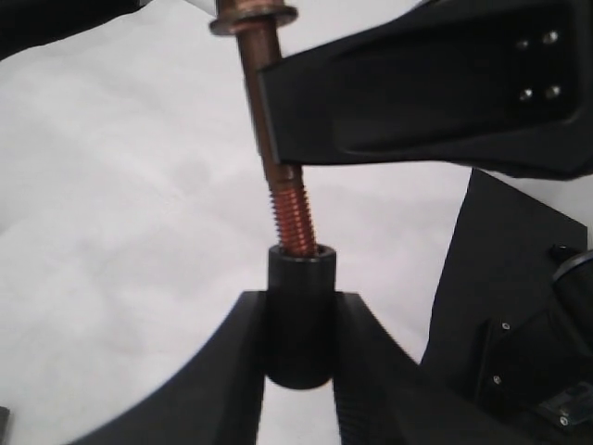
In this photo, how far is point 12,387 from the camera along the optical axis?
33.9 centimetres

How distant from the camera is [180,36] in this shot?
71.4 cm

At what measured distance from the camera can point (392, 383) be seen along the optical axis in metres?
0.075

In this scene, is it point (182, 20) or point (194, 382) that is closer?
point (194, 382)

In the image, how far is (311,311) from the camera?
10.7 centimetres

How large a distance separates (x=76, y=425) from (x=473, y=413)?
0.350 m

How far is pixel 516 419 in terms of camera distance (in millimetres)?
418

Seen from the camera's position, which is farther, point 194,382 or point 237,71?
point 237,71

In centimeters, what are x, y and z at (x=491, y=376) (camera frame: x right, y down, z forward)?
(18.6, 16.7, 44.2)

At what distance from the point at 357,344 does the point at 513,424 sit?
41.1 centimetres

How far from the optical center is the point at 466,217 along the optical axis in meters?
0.604

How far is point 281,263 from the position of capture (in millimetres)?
108

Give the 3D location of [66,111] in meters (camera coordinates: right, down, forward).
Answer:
(-0.270, -0.106, 0.540)

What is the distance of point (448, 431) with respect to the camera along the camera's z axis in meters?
0.061

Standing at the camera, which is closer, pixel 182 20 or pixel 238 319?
pixel 238 319

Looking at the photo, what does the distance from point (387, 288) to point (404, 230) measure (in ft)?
0.314

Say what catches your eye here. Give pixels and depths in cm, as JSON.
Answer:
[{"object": "short black sleeve", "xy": [299, 306], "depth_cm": 10.7}]

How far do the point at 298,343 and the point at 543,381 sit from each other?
0.382 meters
